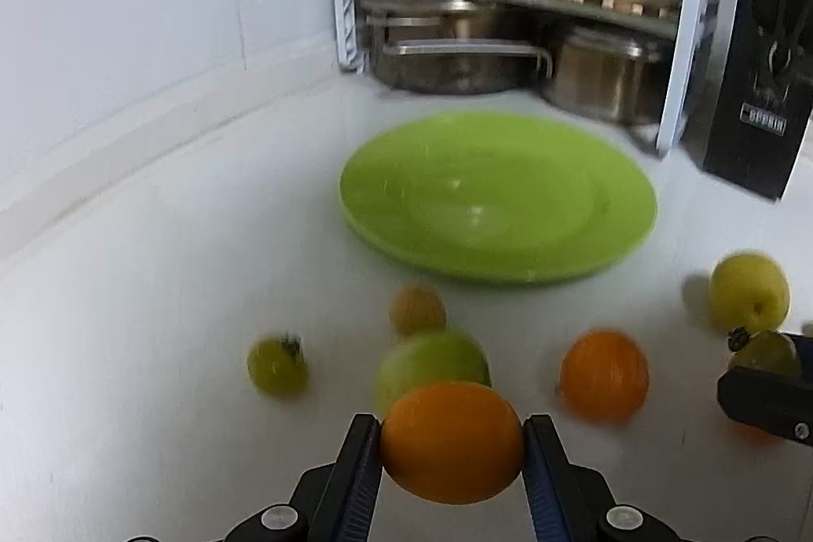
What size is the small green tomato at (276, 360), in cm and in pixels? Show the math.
Real size ≈ 2.9 cm
Endpoints: (273, 336), (282, 399)
Size in the image = √((282 − 273)² + (399 − 336)²) = 64 px
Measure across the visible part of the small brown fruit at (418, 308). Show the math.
Real size ≈ 2.7 cm
Endpoints: (389, 316), (442, 303)
Size in the image = √((442 − 389)² + (316 − 303)²) = 55 px
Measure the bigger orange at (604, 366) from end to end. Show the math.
Real size ≈ 4.2 cm
Endpoints: (604, 328), (604, 425)
Size in the image = 425 − 328 = 97 px
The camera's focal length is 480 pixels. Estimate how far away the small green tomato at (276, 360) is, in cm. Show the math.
Depth = focal length × real size ÷ size in the image = 480 × 2.9 ÷ 64 = 21.8 cm
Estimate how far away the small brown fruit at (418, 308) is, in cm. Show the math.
Depth = focal length × real size ÷ size in the image = 480 × 2.7 ÷ 55 = 23.6 cm
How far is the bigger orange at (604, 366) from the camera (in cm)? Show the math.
Depth = focal length × real size ÷ size in the image = 480 × 4.2 ÷ 97 = 20.8 cm
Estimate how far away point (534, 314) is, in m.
0.26
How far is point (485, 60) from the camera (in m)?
0.46
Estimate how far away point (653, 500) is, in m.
0.18
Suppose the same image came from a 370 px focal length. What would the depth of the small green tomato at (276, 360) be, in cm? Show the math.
Depth = focal length × real size ÷ size in the image = 370 × 2.9 ÷ 64 = 16.8 cm
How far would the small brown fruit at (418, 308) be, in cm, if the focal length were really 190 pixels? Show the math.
Depth = focal length × real size ÷ size in the image = 190 × 2.7 ÷ 55 = 9.3 cm
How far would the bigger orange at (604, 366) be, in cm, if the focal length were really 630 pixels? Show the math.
Depth = focal length × real size ÷ size in the image = 630 × 4.2 ÷ 97 = 27.3 cm
